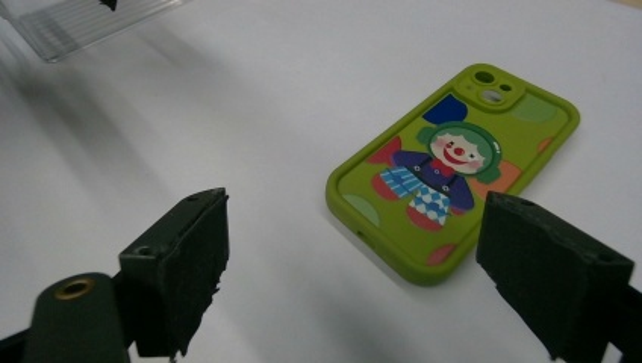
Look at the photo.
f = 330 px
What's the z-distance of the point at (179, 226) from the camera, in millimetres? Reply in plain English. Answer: The point at (179, 226) appears at a camera distance of 72 mm.
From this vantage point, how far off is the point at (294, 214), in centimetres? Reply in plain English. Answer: Along the camera's viewing axis, the point at (294, 214) is 17.5 cm out.
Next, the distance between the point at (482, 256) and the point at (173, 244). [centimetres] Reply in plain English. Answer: As the crow flies, the point at (482, 256) to the point at (173, 244) is 8.4 cm.
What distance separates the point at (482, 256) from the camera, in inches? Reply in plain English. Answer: Relative to the camera, the point at (482, 256) sits at a depth of 3.8 in.
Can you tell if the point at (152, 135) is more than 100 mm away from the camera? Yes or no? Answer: Yes
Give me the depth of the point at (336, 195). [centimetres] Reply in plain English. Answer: Seen from the camera, the point at (336, 195) lies at a depth of 16.6 cm.
